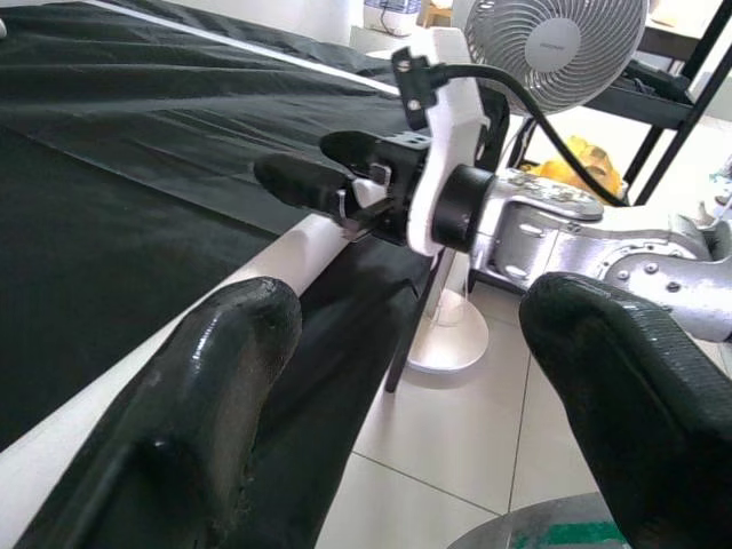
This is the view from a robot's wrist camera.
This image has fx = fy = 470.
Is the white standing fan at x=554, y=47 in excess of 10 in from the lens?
Yes
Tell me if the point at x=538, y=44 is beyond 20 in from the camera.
Yes
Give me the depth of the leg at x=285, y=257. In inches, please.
10.4 in
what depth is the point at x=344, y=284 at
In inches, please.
12.3 in
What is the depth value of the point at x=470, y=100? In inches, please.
9.0 in
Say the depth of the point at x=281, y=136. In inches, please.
20.1 in
